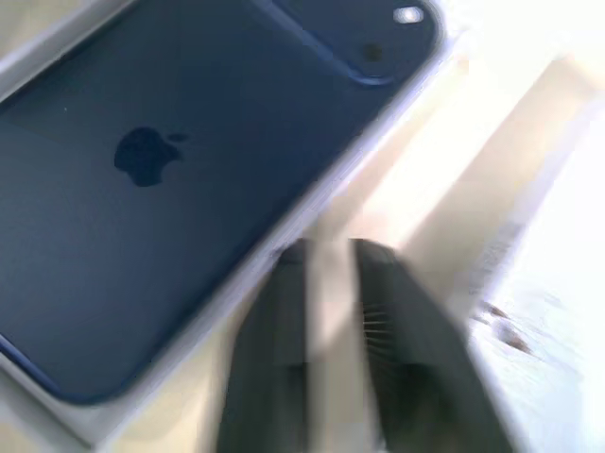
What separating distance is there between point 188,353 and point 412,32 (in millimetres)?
129

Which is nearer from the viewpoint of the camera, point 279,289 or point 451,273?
point 279,289

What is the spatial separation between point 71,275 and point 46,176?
2.8 centimetres

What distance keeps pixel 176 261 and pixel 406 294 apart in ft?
0.205

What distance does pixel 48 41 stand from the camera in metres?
0.114

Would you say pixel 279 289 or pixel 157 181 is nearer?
pixel 279 289

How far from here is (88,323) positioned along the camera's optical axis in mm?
96

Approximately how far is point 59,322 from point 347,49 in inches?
4.69

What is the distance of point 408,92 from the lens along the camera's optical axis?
13.0 cm

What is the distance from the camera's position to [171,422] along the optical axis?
0.094m

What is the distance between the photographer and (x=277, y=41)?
0.398 ft

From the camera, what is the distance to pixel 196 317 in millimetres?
99

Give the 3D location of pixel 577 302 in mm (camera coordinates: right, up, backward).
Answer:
(87, -23, -114)

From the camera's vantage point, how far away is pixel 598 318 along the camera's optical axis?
0.371 feet

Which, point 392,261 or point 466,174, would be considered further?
point 466,174

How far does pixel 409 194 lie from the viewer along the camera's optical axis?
0.417ft

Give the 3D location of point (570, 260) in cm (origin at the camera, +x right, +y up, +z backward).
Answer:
(8.8, -1.1, -11.9)

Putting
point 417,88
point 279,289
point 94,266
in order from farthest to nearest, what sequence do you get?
1. point 417,88
2. point 94,266
3. point 279,289

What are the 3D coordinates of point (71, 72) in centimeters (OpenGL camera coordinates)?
(-6.9, 4.7, -11.2)

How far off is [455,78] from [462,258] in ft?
0.214

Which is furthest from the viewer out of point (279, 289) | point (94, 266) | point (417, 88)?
point (417, 88)

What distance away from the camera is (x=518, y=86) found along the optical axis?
144 millimetres

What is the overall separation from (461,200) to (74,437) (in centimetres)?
13.8
